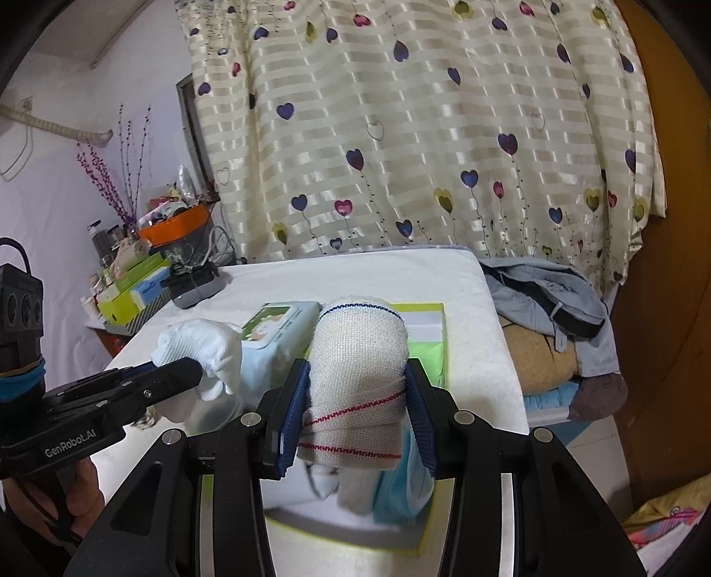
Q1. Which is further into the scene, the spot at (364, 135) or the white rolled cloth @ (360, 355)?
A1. the spot at (364, 135)

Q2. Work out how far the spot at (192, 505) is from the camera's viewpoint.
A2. 4.8 centimeters

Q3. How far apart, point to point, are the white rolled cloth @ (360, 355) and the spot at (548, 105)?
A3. 79.0 centimeters

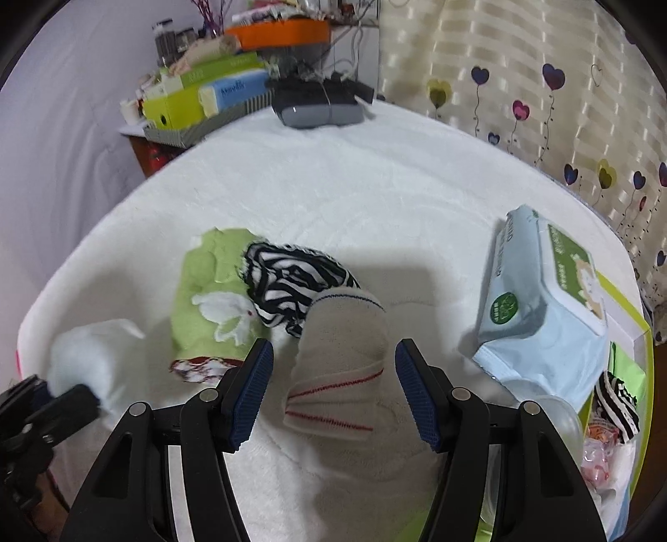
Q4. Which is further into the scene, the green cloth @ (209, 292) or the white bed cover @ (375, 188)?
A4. the white bed cover

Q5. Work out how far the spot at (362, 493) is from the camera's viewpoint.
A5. 10.6 centimeters

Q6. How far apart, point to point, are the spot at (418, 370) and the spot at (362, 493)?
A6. 8.9 centimeters

